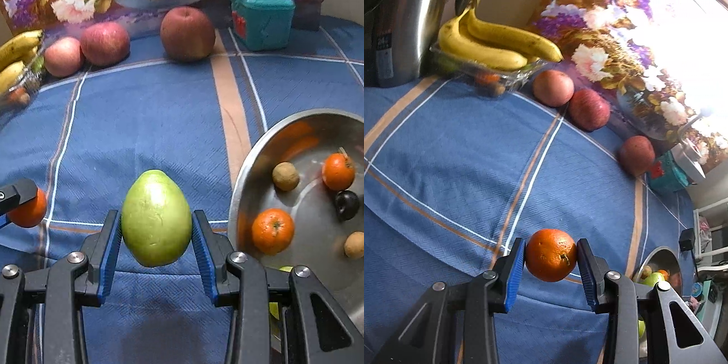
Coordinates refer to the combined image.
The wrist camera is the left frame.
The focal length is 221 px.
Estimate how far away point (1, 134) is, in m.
0.32
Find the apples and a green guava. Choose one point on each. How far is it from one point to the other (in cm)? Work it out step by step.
Apples: pixel (187, 33), depth ≈ 24.3 cm
Green guava: pixel (155, 228), depth ≈ 9.7 cm
Difference in the image plane ≈ 19.3 cm
Depth difference = 24.3 − 9.7 = 14.6 cm
Total distance = √(difference in the image plane² + depth difference²) = √(19.3² + 14.6²) = 24.2 cm
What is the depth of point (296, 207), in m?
0.17
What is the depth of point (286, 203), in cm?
17.3
